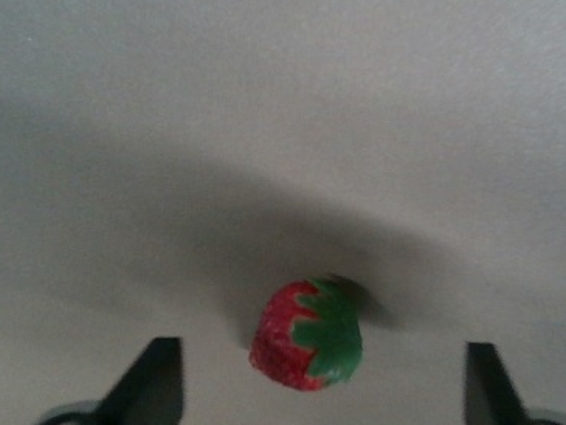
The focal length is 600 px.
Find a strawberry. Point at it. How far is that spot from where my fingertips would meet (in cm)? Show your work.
Where the fingertips would meet: at (323, 386), depth ≈ 16.4 cm
Strawberry: at (309, 334), depth ≈ 16.4 cm
Ahead = object depth − fingertip depth = 16.4 − 16.4 = 0.0 cm
Right of the fingertips ≈ -0.4 cm
Down from the fingertips ≈ -1.4 cm
Total distance = √(ahead² + right² + down²) = √(0.0² + (-0.4)² + (-1.4)²) = 1.5 cm
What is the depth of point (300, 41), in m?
0.166
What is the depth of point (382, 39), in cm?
16.6
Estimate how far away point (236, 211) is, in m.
0.178
